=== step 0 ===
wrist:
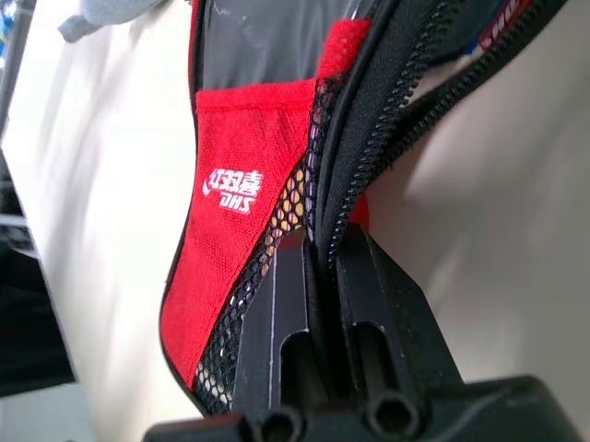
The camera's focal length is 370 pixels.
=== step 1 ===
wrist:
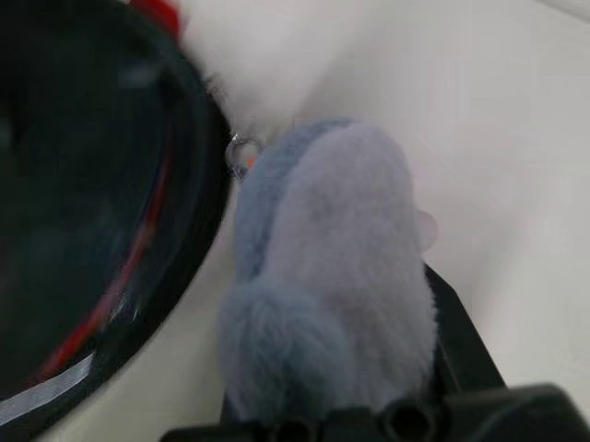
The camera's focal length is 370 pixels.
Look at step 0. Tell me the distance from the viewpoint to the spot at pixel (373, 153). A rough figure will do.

Roughly 71 millimeters from the viewpoint.

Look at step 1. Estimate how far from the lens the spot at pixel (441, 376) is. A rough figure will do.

Estimated at 59 millimeters.

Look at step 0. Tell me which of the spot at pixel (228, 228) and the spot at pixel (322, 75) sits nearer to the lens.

It's the spot at pixel (322, 75).

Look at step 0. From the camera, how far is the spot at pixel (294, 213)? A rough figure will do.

The camera is 106 millimeters from the spot at pixel (294, 213).

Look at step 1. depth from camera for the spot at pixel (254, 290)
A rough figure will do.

66 millimeters from the camera.

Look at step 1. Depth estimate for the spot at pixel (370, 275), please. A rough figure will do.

About 62 millimeters from the camera.

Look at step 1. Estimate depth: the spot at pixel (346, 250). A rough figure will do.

62 millimeters.

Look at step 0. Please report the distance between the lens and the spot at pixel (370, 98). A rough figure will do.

69 millimeters or so.

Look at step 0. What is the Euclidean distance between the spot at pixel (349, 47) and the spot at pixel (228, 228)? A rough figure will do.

It's about 77 millimeters.

